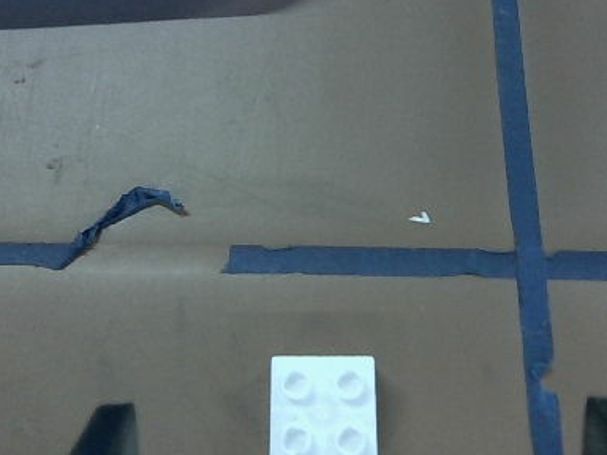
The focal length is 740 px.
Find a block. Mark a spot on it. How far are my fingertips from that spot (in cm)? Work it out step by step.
Where the fingertips would meet: pixel (356, 419), depth ≈ 16.0 cm
Block: pixel (321, 395), depth ≈ 21.9 cm
Ahead = object depth - fingertip depth = 21.9 - 16.0 = 5.9 cm
Right of the fingertips ≈ -0.6 cm
Down from the fingertips ≈ 1.4 cm
Straight-line distance = sqrt(ahead^2 + right^2 + down^2) = sqrt(5.9^2 + (-0.6)^2 + 1.4^2) = 6.1 cm
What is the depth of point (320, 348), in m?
0.24
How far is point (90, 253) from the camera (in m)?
0.26
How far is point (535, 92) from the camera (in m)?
0.27
